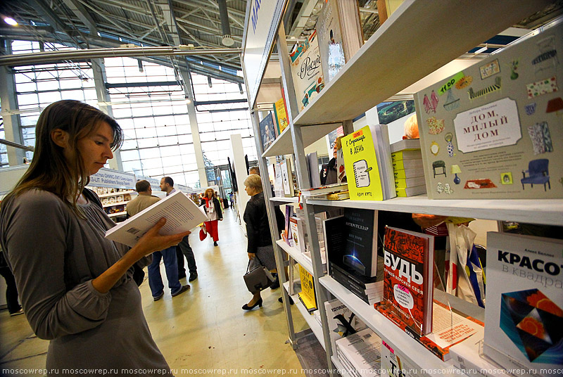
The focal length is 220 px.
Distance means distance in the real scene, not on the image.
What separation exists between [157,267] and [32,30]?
451 inches

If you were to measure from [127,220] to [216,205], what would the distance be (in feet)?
16.9

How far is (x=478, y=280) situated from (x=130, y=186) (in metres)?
5.62

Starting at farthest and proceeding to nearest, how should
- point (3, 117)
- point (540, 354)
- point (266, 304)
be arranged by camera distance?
1. point (3, 117)
2. point (266, 304)
3. point (540, 354)

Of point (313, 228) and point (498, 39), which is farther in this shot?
point (498, 39)

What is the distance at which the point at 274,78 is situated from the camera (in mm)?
2031

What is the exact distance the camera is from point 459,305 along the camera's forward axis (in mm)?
821

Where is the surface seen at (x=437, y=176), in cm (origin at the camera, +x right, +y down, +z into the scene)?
(42, -3, 60)

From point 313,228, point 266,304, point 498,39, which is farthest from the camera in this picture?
point 498,39

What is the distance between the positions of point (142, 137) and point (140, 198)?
14.2 metres

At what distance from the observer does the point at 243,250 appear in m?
5.34

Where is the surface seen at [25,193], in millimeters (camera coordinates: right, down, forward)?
(-879, 18, 763)

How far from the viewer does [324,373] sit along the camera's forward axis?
1731mm

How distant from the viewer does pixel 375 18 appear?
8180 mm

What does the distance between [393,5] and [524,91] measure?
41 centimetres

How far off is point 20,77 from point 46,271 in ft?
59.1

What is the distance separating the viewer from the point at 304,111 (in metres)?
1.04

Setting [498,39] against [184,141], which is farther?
[184,141]

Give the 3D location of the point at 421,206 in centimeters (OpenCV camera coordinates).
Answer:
(36, 5, 57)

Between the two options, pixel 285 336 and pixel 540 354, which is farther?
pixel 285 336

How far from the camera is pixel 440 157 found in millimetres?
578

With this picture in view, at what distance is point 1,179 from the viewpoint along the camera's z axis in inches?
188

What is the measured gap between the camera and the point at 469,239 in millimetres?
783
